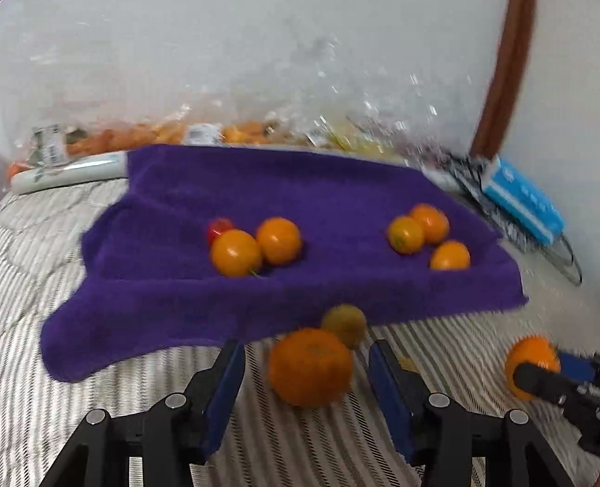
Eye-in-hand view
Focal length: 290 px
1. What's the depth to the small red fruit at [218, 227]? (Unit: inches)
About 7.8 inches
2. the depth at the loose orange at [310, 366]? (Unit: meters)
About 0.117 meters
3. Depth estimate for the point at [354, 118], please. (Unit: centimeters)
About 39.3 centimeters
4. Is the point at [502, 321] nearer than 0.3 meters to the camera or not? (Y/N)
Y
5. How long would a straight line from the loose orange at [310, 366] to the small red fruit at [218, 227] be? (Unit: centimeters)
About 12.2 centimeters
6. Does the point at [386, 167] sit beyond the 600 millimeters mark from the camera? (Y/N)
N
